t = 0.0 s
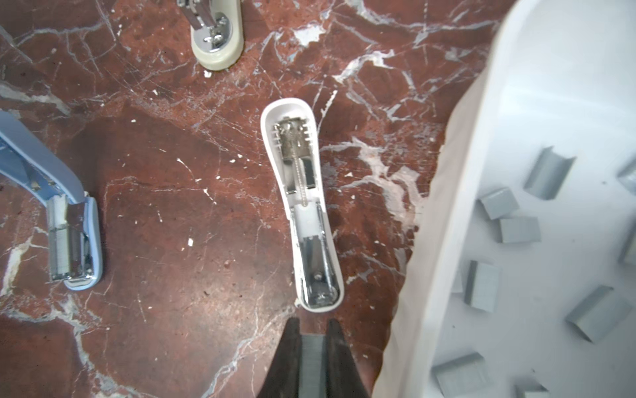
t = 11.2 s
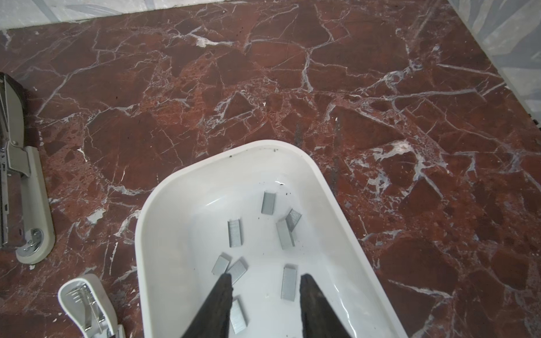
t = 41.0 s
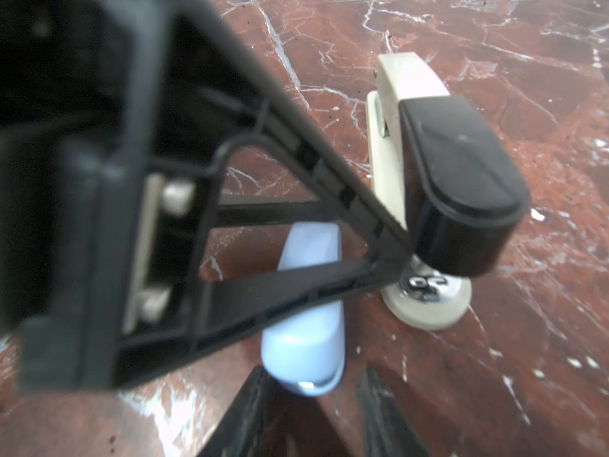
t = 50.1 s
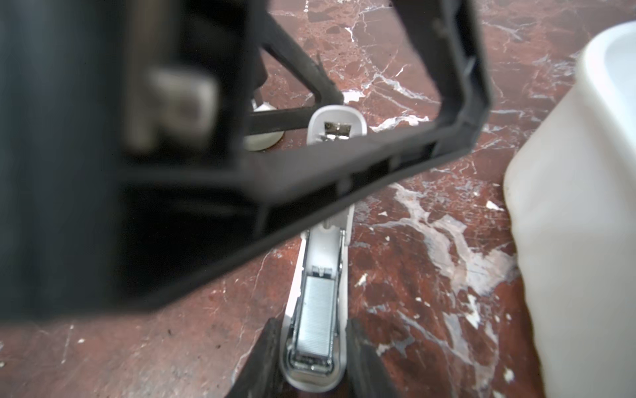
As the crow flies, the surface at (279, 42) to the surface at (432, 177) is 10.9 cm.
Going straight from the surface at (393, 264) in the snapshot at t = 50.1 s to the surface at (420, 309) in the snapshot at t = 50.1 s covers 2.1 cm.
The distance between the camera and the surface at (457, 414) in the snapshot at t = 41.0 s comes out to 9.0 cm.
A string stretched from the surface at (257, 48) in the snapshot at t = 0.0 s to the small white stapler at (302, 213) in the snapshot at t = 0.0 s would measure 12.0 cm.
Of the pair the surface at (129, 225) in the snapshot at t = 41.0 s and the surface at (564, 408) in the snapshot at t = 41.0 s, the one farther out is the surface at (564, 408) in the snapshot at t = 41.0 s.
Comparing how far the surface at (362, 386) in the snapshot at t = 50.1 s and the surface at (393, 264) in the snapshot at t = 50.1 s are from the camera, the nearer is the surface at (362, 386) in the snapshot at t = 50.1 s.
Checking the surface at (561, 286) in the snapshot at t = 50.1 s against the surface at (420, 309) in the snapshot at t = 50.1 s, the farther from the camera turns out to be the surface at (420, 309) in the snapshot at t = 50.1 s.
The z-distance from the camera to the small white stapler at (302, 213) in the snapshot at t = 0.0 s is 12.8 cm.
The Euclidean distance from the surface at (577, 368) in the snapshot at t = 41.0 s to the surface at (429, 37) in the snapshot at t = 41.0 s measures 25.6 cm.
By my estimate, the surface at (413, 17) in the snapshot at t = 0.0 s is 15.2 cm from the camera.
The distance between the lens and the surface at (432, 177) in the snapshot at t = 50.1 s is 13.6 cm.
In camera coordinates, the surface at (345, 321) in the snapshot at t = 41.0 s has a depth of 11.1 cm.
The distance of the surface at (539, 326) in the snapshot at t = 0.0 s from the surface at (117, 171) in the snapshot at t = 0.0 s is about 28.3 cm.
